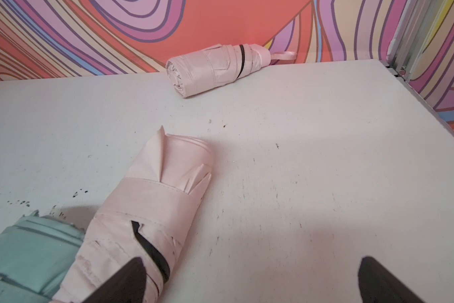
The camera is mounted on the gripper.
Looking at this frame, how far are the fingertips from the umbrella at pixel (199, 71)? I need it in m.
0.262 m
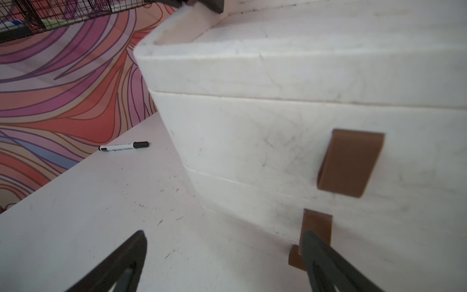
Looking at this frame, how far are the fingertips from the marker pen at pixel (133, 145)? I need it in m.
0.432 m
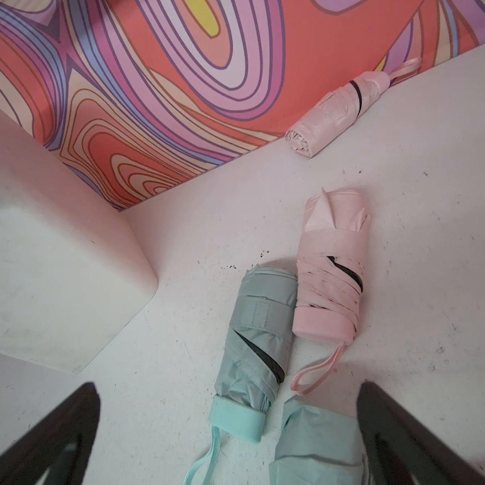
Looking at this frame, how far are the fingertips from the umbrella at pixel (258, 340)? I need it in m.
0.181 m
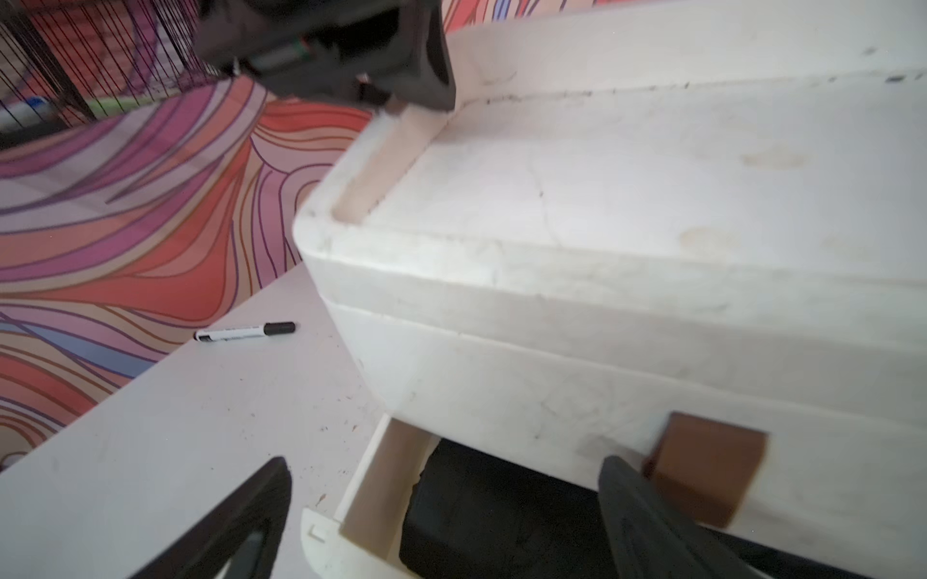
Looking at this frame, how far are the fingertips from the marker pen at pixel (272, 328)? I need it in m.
0.421 m
